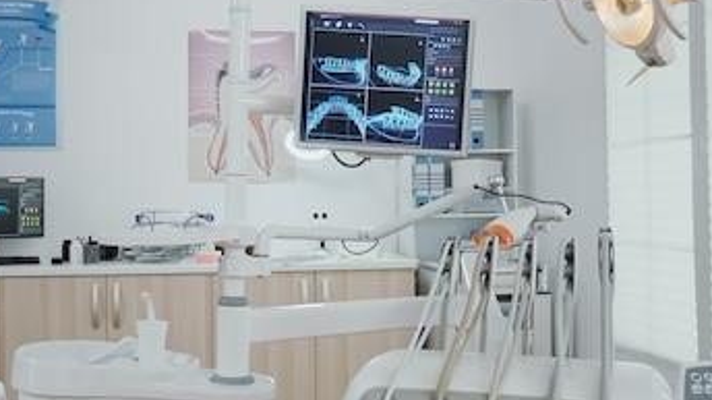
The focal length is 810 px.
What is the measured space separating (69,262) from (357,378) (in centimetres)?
272

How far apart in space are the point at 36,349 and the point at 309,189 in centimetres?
249

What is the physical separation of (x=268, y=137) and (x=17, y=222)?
134 cm

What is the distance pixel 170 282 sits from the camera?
12.1 feet

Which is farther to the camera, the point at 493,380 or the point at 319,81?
the point at 319,81

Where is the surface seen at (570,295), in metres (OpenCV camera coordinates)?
(0.37, 0.16, 1.43)

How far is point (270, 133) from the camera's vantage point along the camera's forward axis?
4.28m

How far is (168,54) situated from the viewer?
13.7 feet

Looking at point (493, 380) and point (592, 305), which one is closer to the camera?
point (493, 380)

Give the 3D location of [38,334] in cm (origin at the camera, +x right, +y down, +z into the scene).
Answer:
(-143, 61, 355)

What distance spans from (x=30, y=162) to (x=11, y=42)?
0.63 m

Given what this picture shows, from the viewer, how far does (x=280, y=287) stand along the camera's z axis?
382cm

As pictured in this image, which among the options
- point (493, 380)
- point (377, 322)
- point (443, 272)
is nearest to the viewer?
point (493, 380)

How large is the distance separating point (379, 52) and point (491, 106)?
2.68 m

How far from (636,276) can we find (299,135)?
2.23 m

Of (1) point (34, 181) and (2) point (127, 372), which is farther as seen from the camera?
(1) point (34, 181)

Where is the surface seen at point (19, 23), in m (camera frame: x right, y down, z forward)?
(-1.74, -0.91, 4.00)

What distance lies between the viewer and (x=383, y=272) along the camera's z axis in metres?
3.92

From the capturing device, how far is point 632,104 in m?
3.56

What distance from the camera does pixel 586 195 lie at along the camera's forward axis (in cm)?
396

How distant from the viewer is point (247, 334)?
1813 millimetres

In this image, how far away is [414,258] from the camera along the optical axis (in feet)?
13.7

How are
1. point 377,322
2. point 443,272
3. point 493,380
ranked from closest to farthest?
point 493,380 → point 443,272 → point 377,322
